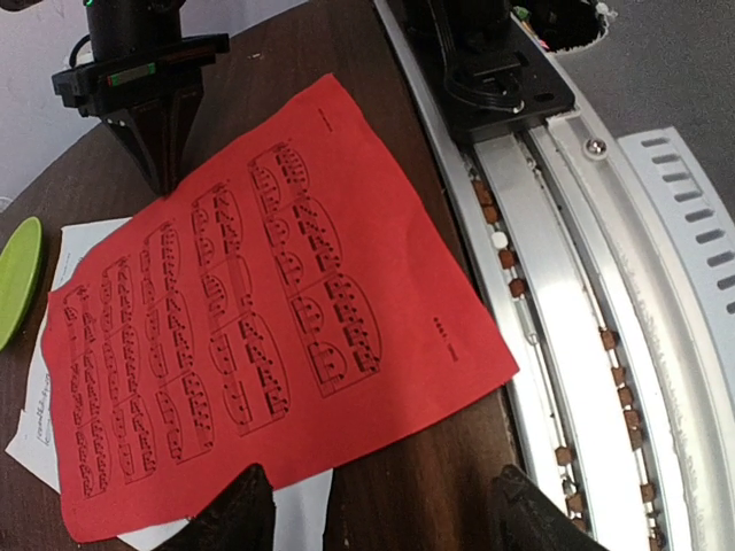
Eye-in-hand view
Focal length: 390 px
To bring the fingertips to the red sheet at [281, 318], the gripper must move five centimetres left, zero centimetres up and nine centimetres forward.
